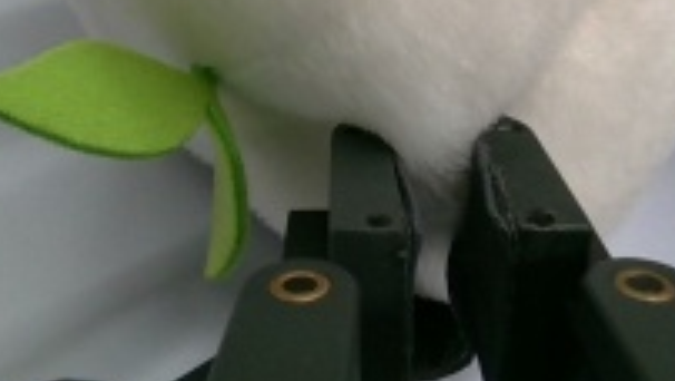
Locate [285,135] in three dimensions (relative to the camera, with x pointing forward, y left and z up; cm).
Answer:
(10.0, 0.7, 0.8)

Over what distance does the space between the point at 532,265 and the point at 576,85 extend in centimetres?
3.1

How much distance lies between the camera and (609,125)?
3.87 inches

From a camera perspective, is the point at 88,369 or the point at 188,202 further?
the point at 188,202

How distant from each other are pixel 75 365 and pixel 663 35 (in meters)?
0.11

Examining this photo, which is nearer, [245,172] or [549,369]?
[549,369]

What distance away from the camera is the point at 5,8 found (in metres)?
0.16

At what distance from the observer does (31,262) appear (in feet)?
0.45

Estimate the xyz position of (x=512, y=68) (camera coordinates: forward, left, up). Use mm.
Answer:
(88, -22, 15)

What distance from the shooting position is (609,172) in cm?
10.4

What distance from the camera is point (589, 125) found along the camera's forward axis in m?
0.10

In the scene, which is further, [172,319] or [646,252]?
[646,252]

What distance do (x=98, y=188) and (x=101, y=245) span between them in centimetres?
1.2

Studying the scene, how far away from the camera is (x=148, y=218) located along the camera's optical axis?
0.15 m

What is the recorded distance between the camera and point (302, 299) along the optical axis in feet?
0.23

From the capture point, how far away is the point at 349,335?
6.4cm

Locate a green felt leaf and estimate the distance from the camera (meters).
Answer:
[108,98], 0.088 meters

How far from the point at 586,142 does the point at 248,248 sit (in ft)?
0.26
